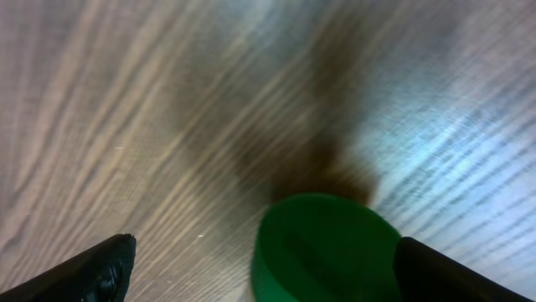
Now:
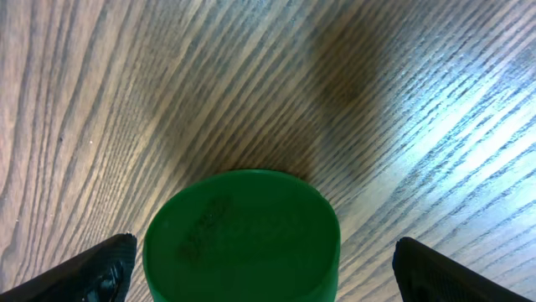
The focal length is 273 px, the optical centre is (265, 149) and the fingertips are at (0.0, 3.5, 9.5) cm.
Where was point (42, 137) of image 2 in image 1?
[74, 140]
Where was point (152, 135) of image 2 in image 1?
[177, 146]
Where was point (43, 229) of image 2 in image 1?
[54, 223]
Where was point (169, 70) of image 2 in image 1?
[200, 96]
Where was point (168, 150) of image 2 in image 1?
[188, 160]
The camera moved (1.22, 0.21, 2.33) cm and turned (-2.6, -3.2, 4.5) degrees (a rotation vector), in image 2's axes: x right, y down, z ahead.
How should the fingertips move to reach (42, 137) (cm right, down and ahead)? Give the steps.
Same point in image 1: (74, 140)
Lens distortion: small
Without the rotation = (74, 140) rotated by (2.6, 3.2, -4.5) degrees = (95, 142)
Shift in x = 95 − 42 = 53 px
Pixels from centre = 95 − 265 = -170 px
Depth = (focal length × move right − pixels from centre × move ahead) ÷ shift = (273 × 1.22 − (-170) × 2.33) ÷ 53 = (333.06 − (-396.1)) ÷ 53 = 729.16 ÷ 53 = 13.8 cm
Right of the camera ≈ -11.5 cm
Down from the camera ≈ -0.6 cm
Offset = (right, down, depth) − fingertips = (-11.5, -0.6, 13.8) − (0.0, 3.5, 9.5) = (-11.5, -4.1, 4.3) cm
Between the fingers? no
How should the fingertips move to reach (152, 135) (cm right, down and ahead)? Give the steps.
Same point in image 1: (177, 146)
Lens distortion: small
Without the rotation = (177, 146) rotated by (2.6, 3.2, -4.5) degrees = (193, 140)
Shift in x = 193 − 152 = 41 px
Pixels from centre = 193 − 265 = -72 px
Depth = (focal length × move right − pixels from centre × move ahead) ÷ shift = (273 × 1.22 − (-72) × 2.33) ÷ 41 = (333.06 − (-167.76)) ÷ 41 = 500.82 ÷ 41 = 12.2 cm
Right of the camera = (x − centre x) × depth ÷ focal length = (152 − 265) × 12.2 ÷ 273 = -5.0 cm
Down from the camera = (y − centre y) × depth ÷ focal length = (135 − 149) × 12.2 ÷ 273 = -0.6 cm
Offset = (right, down, depth) − fingertips = (-5.0, -0.6, 12.2) − (0.0, 3.5, 9.5) = (-5.0, -4.1, 2.7) cm
Between the fingers? no
